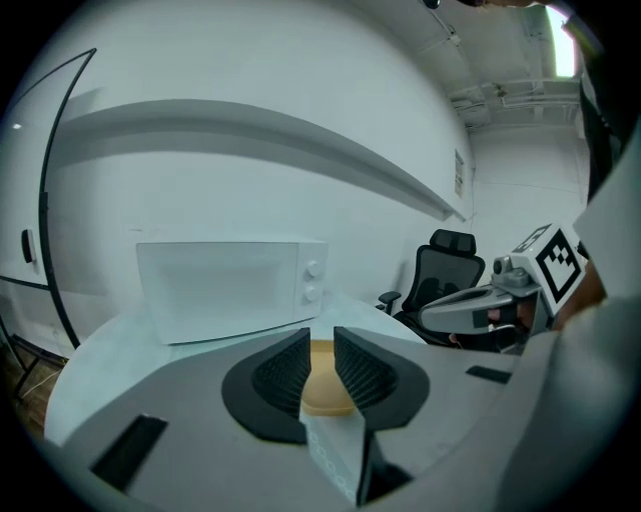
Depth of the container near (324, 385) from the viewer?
Maybe 24.7 centimetres.
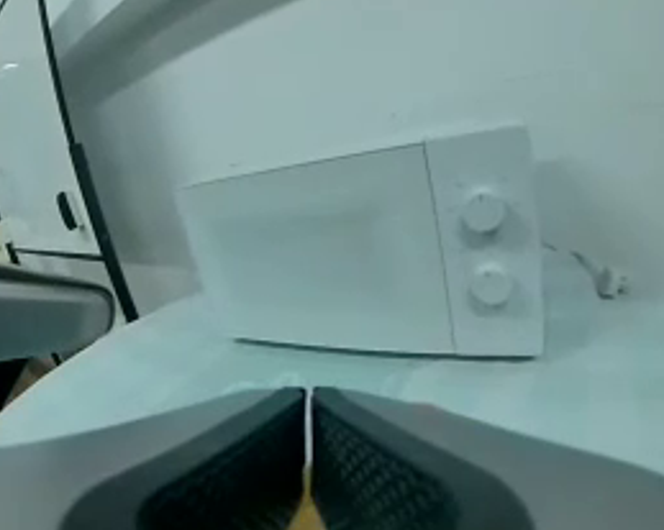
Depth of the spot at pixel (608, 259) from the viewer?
Maybe 60.9 centimetres.
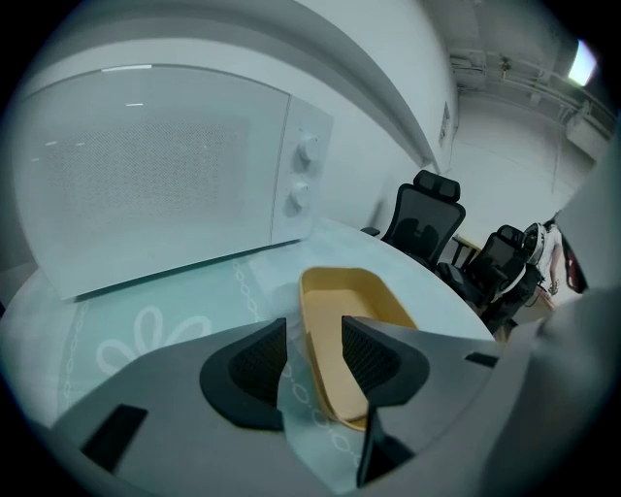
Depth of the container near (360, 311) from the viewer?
Maybe 18.0 centimetres.
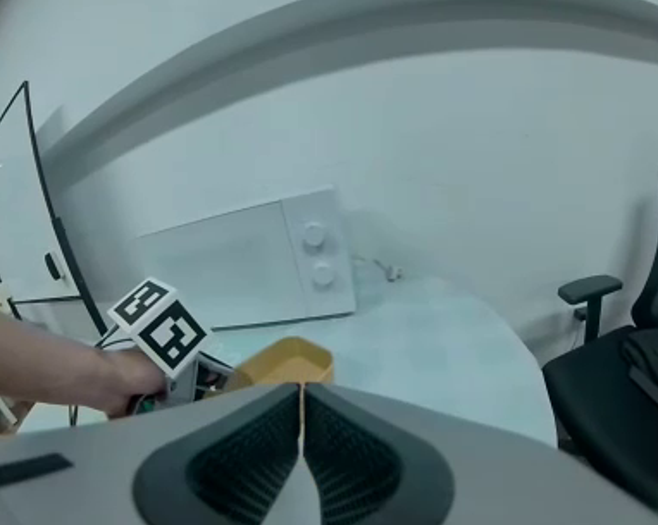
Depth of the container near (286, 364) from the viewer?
Maybe 39.5 centimetres.
